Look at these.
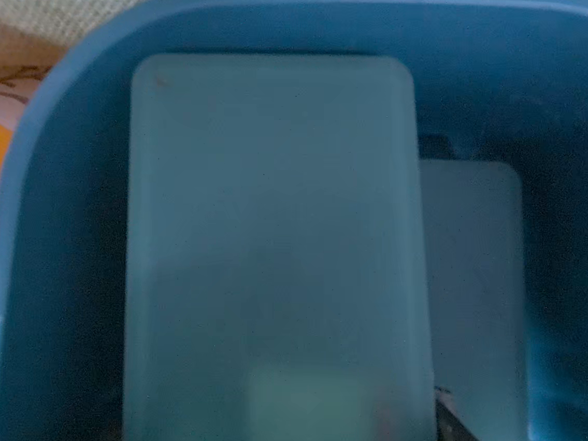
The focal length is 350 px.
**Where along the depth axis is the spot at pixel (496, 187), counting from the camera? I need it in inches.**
Looking through the camera, the spot at pixel (496, 187) is about 5.1 in away.

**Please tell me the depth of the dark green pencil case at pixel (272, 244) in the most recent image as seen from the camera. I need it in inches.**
Along the camera's viewing axis, the dark green pencil case at pixel (272, 244) in the most recent image is 2.9 in out.

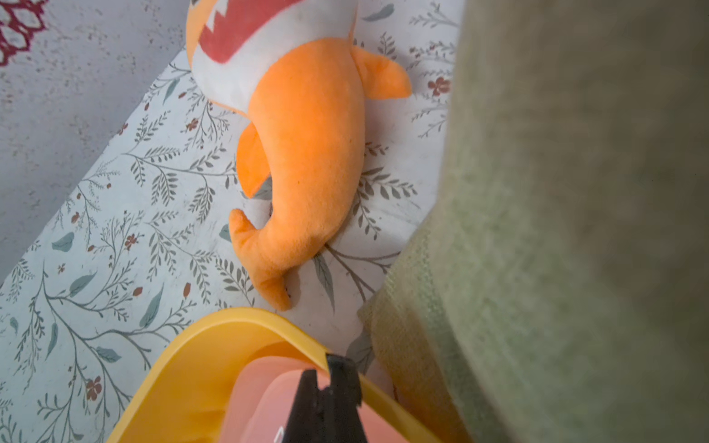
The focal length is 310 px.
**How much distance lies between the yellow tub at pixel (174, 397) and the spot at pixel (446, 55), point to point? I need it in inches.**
Going straight from the yellow tub at pixel (174, 397) to the spot at pixel (446, 55) covers 10.2 in.

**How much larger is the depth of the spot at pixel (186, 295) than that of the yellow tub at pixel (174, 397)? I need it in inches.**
Compared with the yellow tub at pixel (174, 397), the spot at pixel (186, 295) is farther from the lens by 3.1 in.

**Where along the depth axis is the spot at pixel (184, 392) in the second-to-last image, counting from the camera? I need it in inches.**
By my estimate, the spot at pixel (184, 392) in the second-to-last image is 2.7 in from the camera.

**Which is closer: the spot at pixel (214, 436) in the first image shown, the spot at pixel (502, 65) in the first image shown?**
Between the spot at pixel (214, 436) in the first image shown and the spot at pixel (502, 65) in the first image shown, the lens is nearest to the spot at pixel (214, 436) in the first image shown.

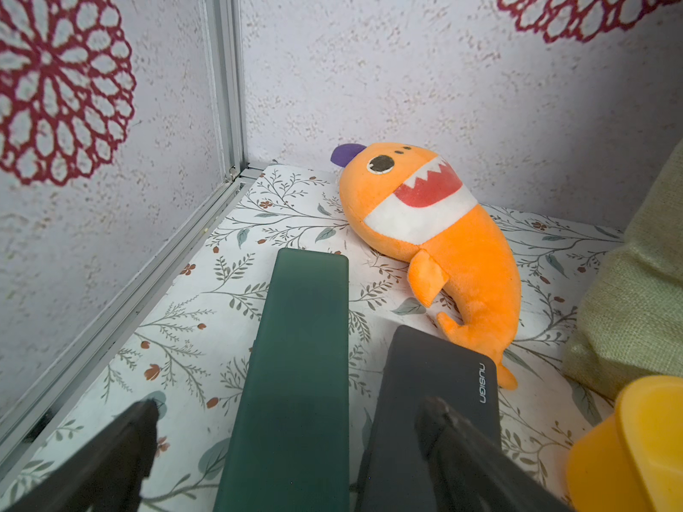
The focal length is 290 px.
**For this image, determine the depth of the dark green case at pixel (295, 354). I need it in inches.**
In this image, the depth of the dark green case at pixel (295, 354) is roughly 7.7 in.

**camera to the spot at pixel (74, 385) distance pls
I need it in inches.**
From the lens, the spot at pixel (74, 385) is about 7.5 in away.

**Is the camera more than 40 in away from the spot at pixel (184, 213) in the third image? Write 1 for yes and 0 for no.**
0

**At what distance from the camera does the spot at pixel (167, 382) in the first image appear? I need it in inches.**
From the lens, the spot at pixel (167, 382) in the first image is about 2.7 in away.

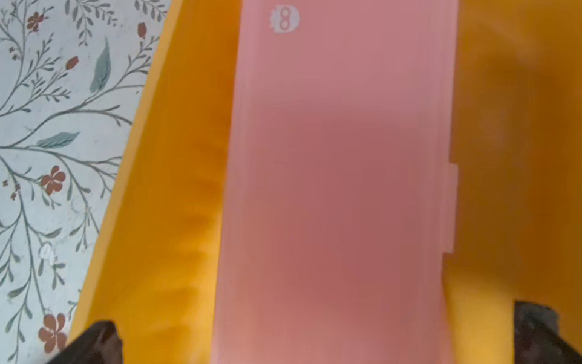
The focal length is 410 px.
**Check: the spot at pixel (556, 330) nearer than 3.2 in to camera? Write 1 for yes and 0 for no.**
0

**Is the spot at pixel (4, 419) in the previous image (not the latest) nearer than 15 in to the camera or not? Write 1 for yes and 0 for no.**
1

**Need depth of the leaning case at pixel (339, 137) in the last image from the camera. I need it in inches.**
From the lens, the leaning case at pixel (339, 137) in the last image is about 5.4 in away.

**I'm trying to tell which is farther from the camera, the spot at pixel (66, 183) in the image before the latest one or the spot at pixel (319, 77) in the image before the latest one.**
For the spot at pixel (66, 183) in the image before the latest one versus the spot at pixel (319, 77) in the image before the latest one, the deeper object is the spot at pixel (319, 77) in the image before the latest one.

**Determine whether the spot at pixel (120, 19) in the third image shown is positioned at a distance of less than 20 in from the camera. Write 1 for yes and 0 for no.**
1

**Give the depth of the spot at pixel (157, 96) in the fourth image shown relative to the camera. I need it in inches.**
Seen from the camera, the spot at pixel (157, 96) in the fourth image shown lies at a depth of 6.4 in.

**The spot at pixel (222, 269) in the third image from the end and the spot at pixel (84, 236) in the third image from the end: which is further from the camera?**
Comparing how far the spot at pixel (222, 269) in the third image from the end and the spot at pixel (84, 236) in the third image from the end are from the camera, the farther is the spot at pixel (84, 236) in the third image from the end.

